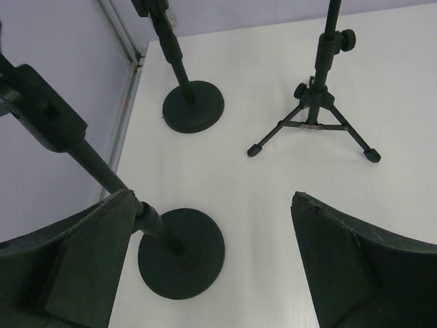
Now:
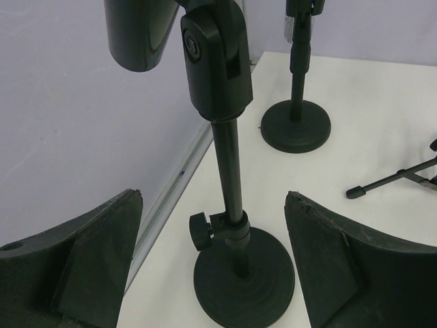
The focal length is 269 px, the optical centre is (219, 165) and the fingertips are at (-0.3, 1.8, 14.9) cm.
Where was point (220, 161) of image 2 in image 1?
[95, 176]
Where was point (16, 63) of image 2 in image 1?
out of view
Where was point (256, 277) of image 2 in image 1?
[190, 250]
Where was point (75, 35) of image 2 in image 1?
out of view
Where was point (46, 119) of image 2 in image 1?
out of view
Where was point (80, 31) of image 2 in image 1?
out of view
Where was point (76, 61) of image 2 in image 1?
out of view
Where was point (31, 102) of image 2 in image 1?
out of view
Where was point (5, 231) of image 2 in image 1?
out of view
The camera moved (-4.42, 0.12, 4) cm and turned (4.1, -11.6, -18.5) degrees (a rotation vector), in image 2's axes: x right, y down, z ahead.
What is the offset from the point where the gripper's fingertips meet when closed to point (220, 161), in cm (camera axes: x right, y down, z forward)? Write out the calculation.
Match in image 1: (95, 176)
Lens distortion: small
Corrected for the turn = (95, 176) rotated by (-4.1, 11.6, 18.5) degrees = (155, 165)
Shift in x = 155 - 220 = -65 px
Pixels from centre = 155 - 219 = -64 px
Depth = (focal length × move right - pixels from centre × move ahead) / shift = (269 × (-4.42) - (-64) × 4) / (-65) = (-1188.98 - (-256)) / (-65) = -932.98 / (-65) = 14.4 cm
Right of the camera = (x - centre x) × depth / focal length = (220 - 219) × 14.4 / 269 = 0.1 cm
Down from the camera = (y - centre y) × depth / focal length = (161 - 165) × 14.4 / 269 = -0.2 cm
From the fingertips = (right, down, depth) - fingertips = (0.1, -0.2, 14.4) - (-0.3, 1.8, 14.9) = (0.4, -2.0, -0.5) cm
Between the fingers? maybe
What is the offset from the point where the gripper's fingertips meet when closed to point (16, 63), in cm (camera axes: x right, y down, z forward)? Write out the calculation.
Match in image 1: out of view, so can't triangulate
Estimated depth ≈ 21.4 cm
Right of the camera ≈ -16.3 cm
Down from the camera ≈ -8.2 cm
From the fingertips = (right, down, depth) - fingertips = (-16.3, -8.2, 21.4) - (-0.3, 1.8, 14.9) = (-16.0, -10.0, 6.5) cm
Between the fingers? no
